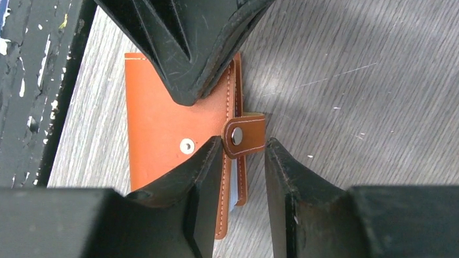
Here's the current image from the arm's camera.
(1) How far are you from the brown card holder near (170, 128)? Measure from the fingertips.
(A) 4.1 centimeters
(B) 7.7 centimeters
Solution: A
